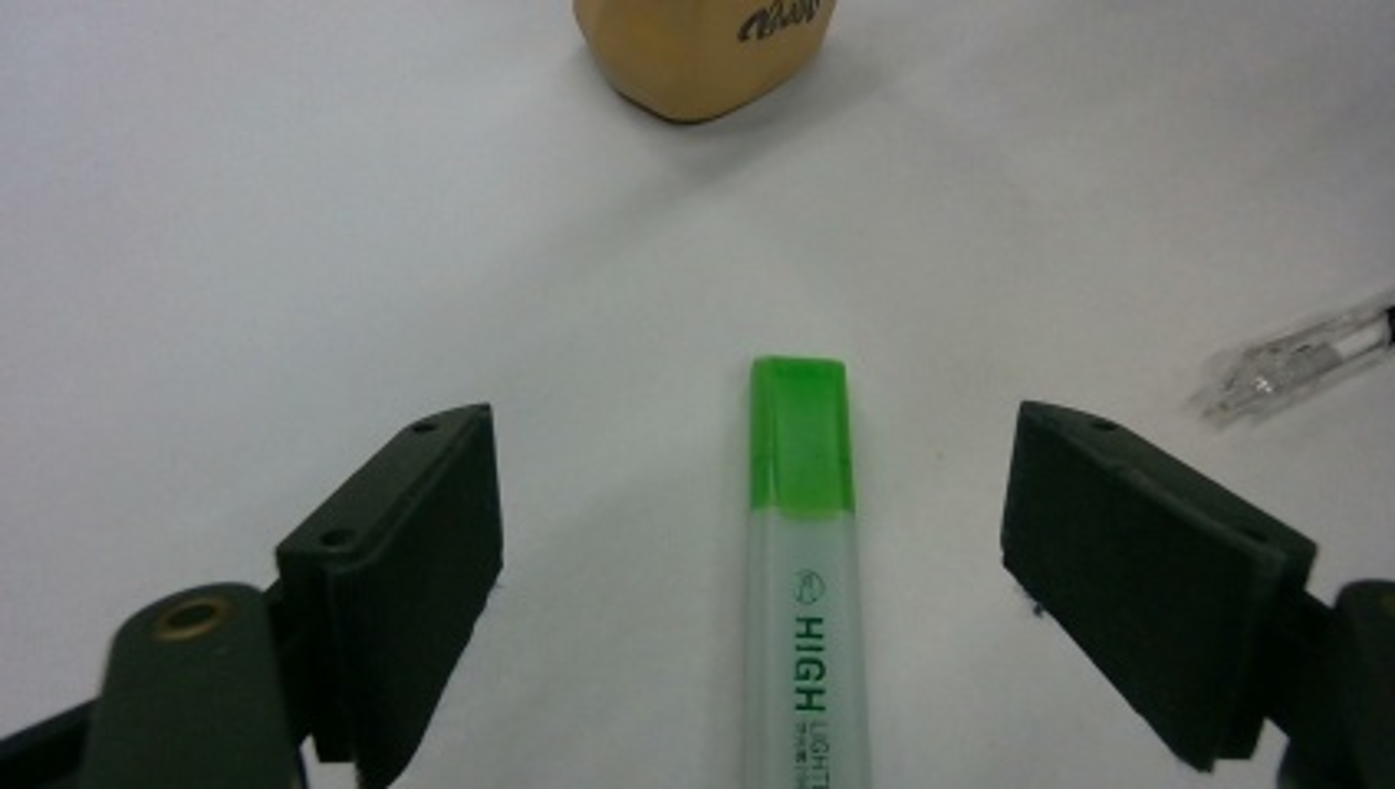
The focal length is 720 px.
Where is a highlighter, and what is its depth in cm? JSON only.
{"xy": [801, 544], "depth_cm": 15.7}
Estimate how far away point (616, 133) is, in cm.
22.5
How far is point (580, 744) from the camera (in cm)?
14.9
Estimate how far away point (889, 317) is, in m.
0.199
